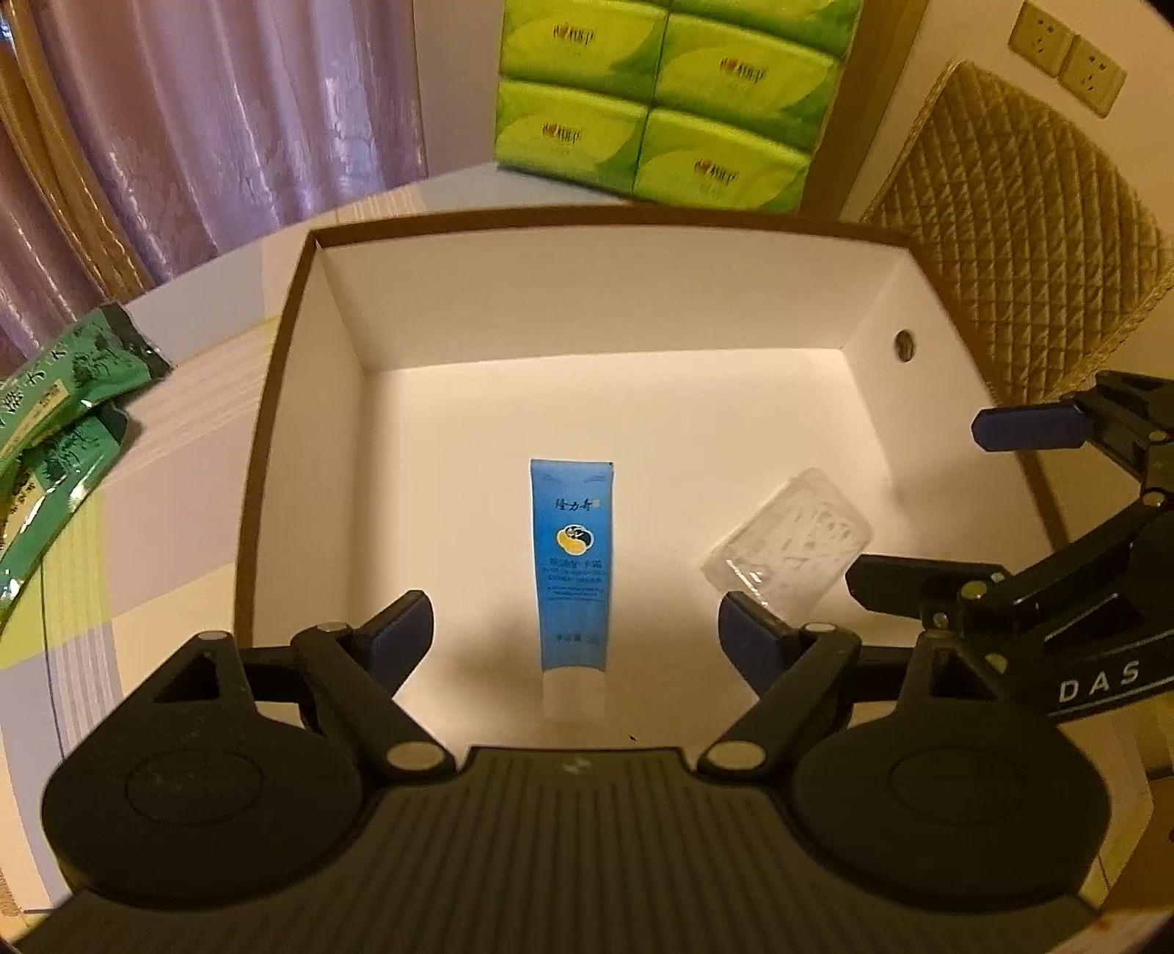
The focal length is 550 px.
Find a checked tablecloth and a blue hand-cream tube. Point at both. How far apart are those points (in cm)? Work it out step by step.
Checked tablecloth: at (147, 529), depth ≈ 25.8 cm
Blue hand-cream tube: at (571, 563), depth ≈ 26.2 cm
Offset in the image plane ≈ 26.2 cm
Depth offset = 26.2 − 25.8 = 0.4 cm
Straight-line distance = √(offset in the image plane² + depth offset²) = √(26.2² + 0.4²) = 26.2 cm
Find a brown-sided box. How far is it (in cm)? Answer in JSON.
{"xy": [259, 470], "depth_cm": 16.9}
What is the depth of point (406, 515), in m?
0.28
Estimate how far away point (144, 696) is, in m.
0.06
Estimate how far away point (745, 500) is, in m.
0.30
